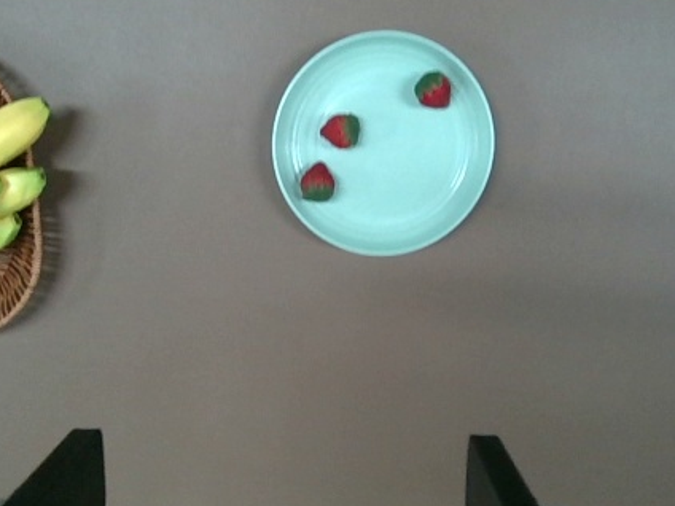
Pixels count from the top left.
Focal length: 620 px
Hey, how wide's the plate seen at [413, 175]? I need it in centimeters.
19.8 centimeters
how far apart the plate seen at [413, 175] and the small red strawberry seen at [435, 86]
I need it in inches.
3.4 inches
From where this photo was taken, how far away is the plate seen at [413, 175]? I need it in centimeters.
58.0 centimeters
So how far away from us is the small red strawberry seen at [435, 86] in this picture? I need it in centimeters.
53.8 centimeters
